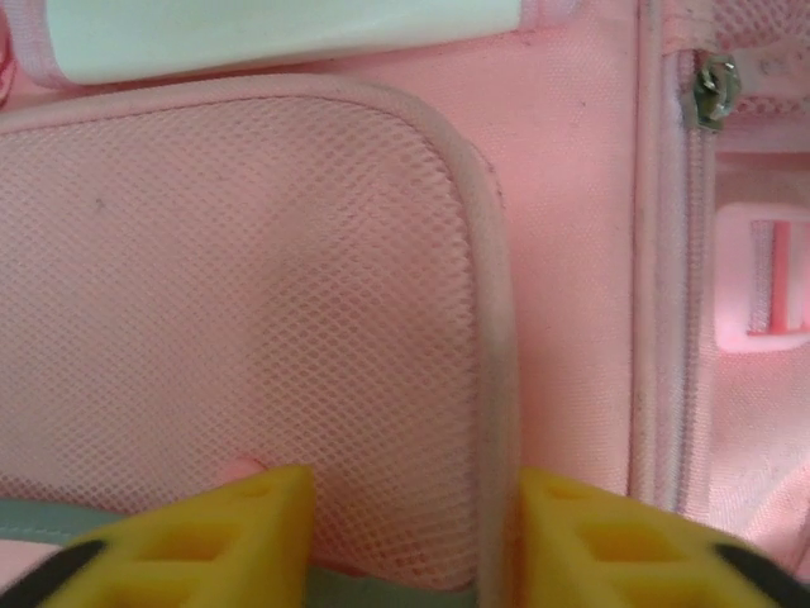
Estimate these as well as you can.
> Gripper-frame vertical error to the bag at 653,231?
up 4.2 cm
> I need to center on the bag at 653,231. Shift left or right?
right
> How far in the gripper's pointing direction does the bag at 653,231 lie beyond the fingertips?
2.6 cm
